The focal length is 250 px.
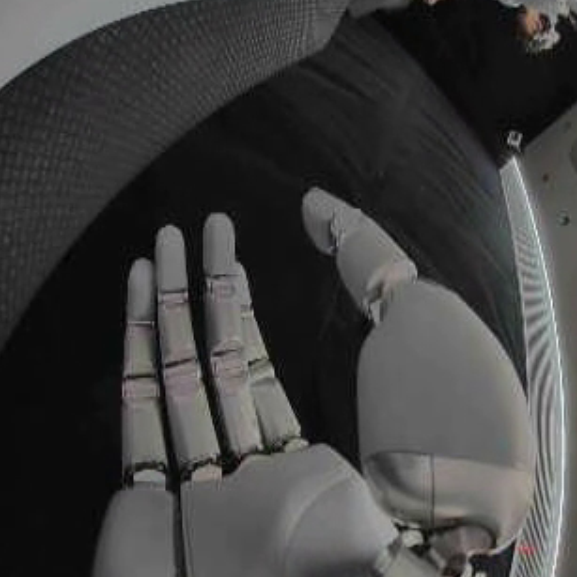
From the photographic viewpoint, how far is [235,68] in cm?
32.2

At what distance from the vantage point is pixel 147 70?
184mm

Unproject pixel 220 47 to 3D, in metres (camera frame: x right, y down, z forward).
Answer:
(-0.088, -0.239, 0.258)

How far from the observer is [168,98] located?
0.24 meters

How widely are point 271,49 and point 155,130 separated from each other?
256 mm

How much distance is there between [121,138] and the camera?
20.6cm

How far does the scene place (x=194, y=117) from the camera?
12.16 inches

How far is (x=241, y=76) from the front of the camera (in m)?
0.35

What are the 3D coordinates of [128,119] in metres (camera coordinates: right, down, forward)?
(-0.157, -0.132, 0.201)

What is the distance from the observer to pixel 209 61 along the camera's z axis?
25.7cm

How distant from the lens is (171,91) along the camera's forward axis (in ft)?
0.77

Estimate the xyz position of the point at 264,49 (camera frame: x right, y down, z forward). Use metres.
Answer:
(-0.046, -0.316, 0.351)

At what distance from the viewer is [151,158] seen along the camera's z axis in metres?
0.28
